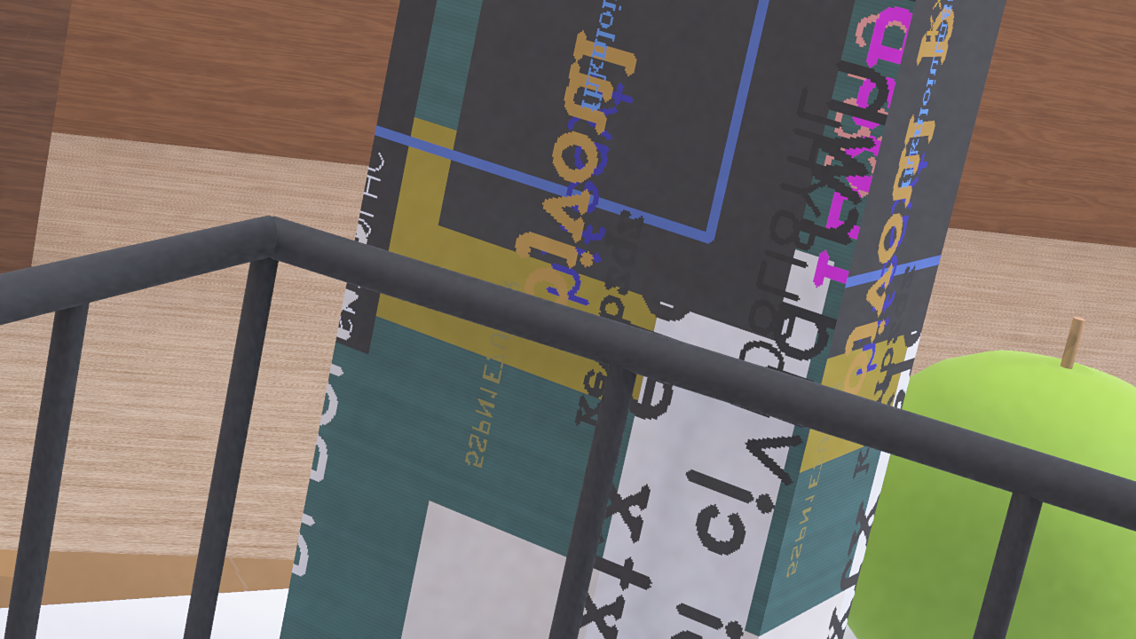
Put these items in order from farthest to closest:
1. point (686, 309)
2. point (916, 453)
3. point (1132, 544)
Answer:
1. point (1132, 544)
2. point (686, 309)
3. point (916, 453)

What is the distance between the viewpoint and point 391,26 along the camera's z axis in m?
4.057

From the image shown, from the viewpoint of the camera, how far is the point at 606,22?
340 millimetres

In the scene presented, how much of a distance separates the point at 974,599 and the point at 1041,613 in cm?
1.2

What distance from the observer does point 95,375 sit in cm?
262.3

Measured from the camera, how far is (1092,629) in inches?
16.61

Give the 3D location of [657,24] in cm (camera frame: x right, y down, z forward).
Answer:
(1.3, -4.4, 33.6)

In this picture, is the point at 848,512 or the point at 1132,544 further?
the point at 1132,544

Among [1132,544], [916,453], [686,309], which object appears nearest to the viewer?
[916,453]

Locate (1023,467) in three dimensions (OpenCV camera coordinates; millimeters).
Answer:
(60, 20, 297)

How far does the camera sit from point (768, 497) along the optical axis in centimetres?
33.5

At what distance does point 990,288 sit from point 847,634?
3808 millimetres

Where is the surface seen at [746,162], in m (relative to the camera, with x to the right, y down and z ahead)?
(0.026, -0.023, 0.331)

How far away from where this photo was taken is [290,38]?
3.979m

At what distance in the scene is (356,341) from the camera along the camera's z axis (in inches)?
14.57

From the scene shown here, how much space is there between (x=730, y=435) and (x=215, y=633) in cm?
13.0

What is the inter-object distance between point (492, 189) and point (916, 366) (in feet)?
10.521

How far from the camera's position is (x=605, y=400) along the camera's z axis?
12.60 inches

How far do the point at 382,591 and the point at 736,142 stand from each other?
10.0cm

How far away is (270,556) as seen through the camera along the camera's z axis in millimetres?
2196

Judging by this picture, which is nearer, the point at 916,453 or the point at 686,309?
the point at 916,453

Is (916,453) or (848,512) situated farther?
(848,512)

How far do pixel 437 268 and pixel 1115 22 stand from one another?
465.8 centimetres
